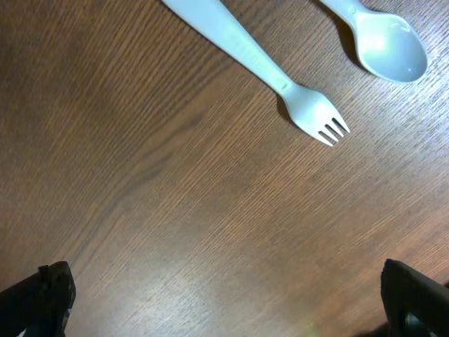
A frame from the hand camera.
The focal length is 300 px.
### Depth to the fork near (207, 15), please. I need it in centimetres. Roughly is fine. Leave out the unit.
18

### Left of the end effector or right of it, where's the spoon near (389, 46)?
right

### What's the approach-axis offset to the spoon near (389, 46) from the fingertips (centimetres)? Roughly is fine. Leave out the unit.
13

### Report the horizontal and vertical correction that brings the gripper in line with the fork near (207, 15). I need it in centimetres. Roughly is fine.
left 1, up 8

